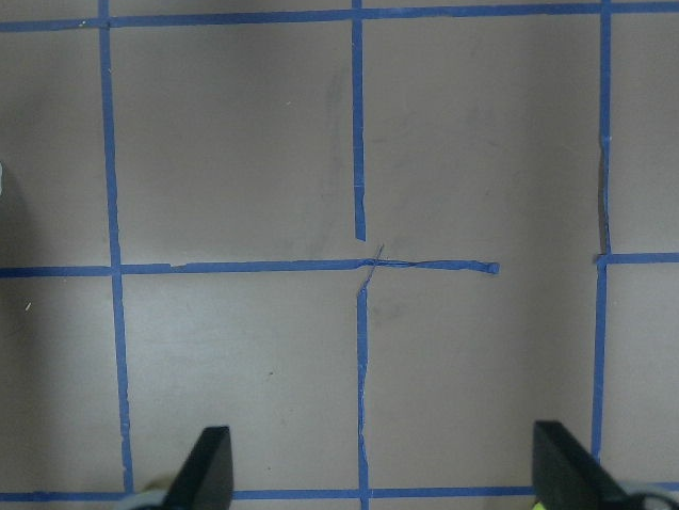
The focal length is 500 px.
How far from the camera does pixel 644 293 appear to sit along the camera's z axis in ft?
1.606

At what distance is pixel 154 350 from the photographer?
1.641 ft

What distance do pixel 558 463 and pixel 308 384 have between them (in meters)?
0.391

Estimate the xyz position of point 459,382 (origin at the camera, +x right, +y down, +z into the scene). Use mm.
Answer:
(122, 129, 499)

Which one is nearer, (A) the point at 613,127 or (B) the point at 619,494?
(B) the point at 619,494

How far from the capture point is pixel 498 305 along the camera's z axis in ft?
1.615

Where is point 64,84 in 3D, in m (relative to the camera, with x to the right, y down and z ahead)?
(-0.267, -0.165, 0.481)

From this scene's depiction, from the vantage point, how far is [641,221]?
484 millimetres

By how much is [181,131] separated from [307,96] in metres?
0.127

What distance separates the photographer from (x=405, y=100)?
18.82 inches

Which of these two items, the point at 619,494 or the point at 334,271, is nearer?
the point at 619,494

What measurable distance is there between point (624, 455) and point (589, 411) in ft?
0.194

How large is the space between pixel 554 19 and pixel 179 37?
14.15 inches

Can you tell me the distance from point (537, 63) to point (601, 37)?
0.214 ft

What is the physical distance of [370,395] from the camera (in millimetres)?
501

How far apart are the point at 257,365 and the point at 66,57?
1.160ft

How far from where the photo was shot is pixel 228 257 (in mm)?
492

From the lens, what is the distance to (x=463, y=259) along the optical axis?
0.489 metres

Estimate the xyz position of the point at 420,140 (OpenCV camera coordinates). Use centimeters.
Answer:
(7.9, -11.1, 48.1)

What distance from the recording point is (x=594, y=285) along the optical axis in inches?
19.27
